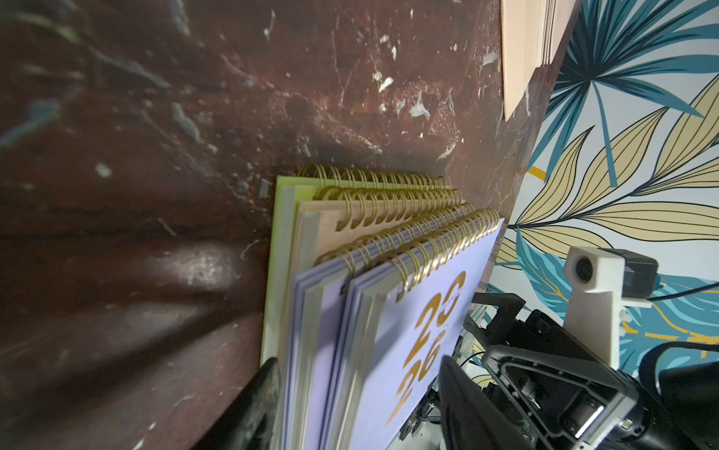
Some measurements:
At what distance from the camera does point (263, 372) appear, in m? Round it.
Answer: Approx. 0.08 m.
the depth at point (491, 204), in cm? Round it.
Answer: Approx. 37 cm.
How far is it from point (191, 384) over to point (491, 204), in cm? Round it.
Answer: Approx. 39 cm.
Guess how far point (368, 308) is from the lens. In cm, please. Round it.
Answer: Approx. 8 cm.
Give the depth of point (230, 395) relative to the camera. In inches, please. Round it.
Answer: Approx. 5 in.
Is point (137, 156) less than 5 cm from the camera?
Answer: No.
